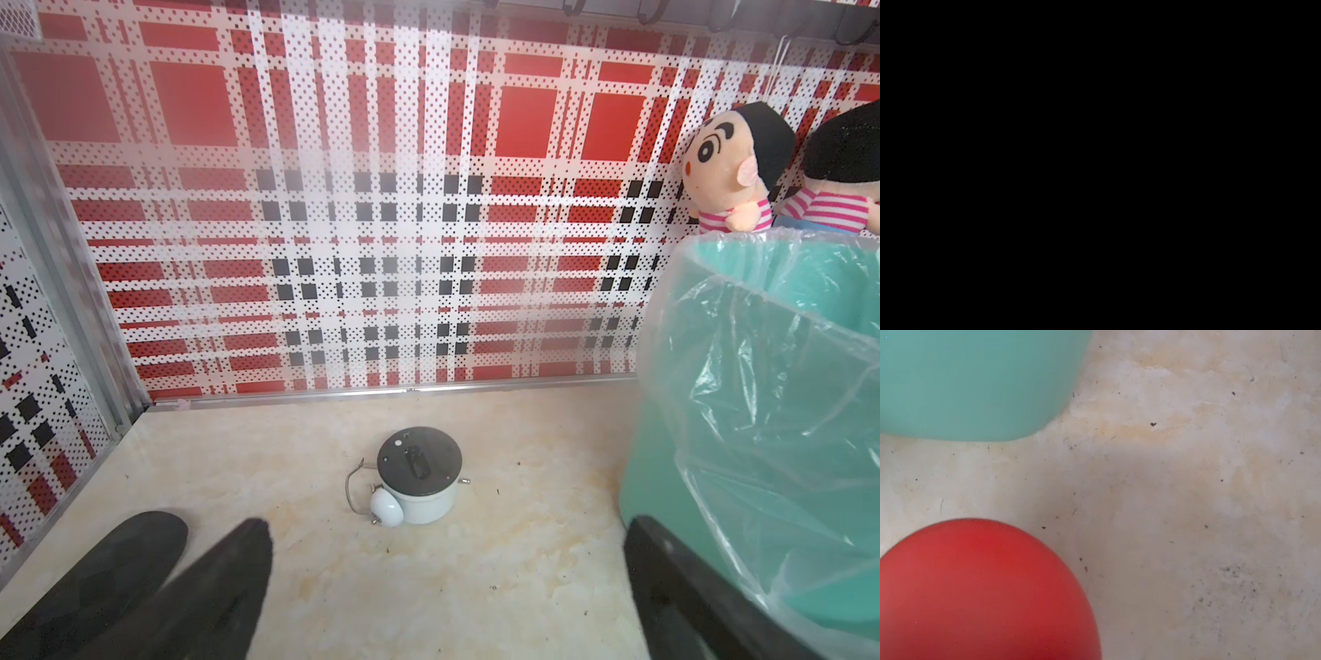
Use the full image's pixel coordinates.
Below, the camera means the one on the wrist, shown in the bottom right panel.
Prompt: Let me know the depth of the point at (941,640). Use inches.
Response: About 3 in.

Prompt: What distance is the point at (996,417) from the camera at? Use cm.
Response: About 20 cm.

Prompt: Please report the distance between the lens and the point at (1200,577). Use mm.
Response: About 244 mm.

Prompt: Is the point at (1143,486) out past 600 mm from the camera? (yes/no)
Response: No.

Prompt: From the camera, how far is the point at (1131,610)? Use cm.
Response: About 23 cm.

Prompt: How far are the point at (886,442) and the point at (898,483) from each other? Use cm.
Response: About 3 cm.

